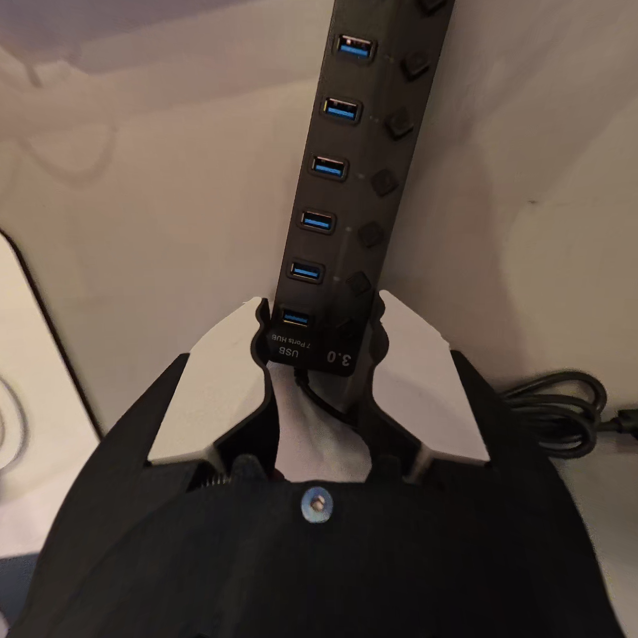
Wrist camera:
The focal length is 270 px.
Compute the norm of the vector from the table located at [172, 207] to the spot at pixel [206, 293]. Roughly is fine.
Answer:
0.05 meters
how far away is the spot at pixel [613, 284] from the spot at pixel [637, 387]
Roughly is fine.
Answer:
0.06 meters
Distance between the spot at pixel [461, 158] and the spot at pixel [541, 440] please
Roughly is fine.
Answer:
0.15 meters
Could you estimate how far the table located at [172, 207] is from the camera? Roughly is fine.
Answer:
0.15 meters
